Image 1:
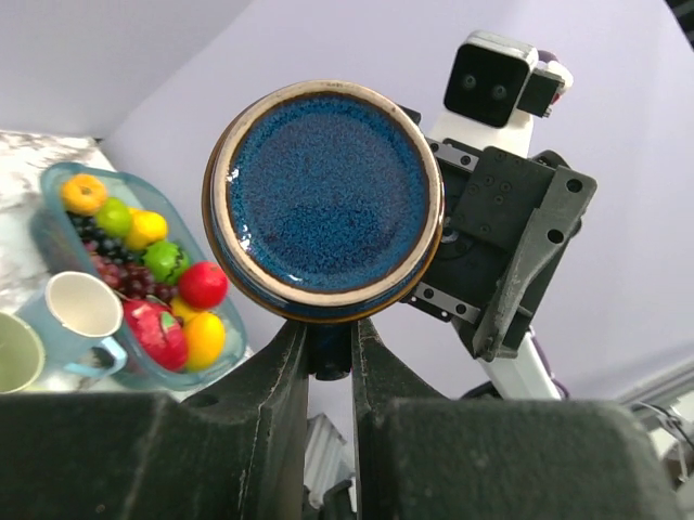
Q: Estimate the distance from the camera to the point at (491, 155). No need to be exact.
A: Close to 24 cm.
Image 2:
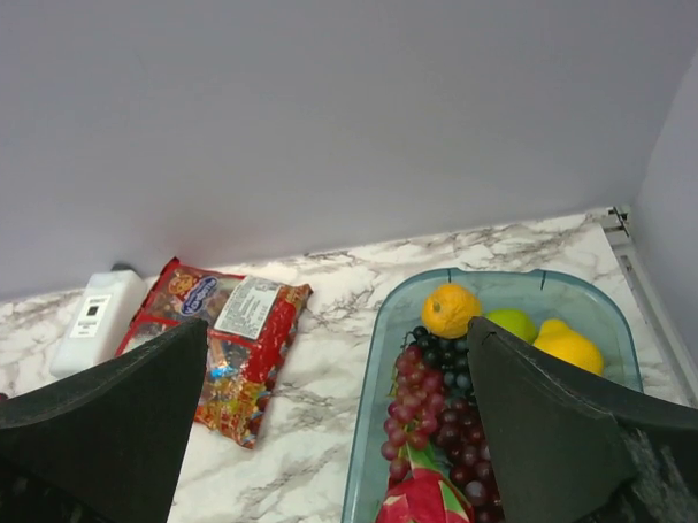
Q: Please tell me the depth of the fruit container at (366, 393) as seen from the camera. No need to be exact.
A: 45 cm or so.
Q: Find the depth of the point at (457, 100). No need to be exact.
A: Roughly 49 cm from the viewpoint.
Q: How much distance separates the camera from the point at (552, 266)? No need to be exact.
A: Around 58 cm.
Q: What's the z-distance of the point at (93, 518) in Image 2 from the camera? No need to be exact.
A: The depth is 8 cm.
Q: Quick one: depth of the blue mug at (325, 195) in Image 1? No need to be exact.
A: Close to 10 cm.
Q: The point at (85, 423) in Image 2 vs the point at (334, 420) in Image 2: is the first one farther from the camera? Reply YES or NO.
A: NO
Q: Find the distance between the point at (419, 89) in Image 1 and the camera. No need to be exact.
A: Estimated at 76 cm.
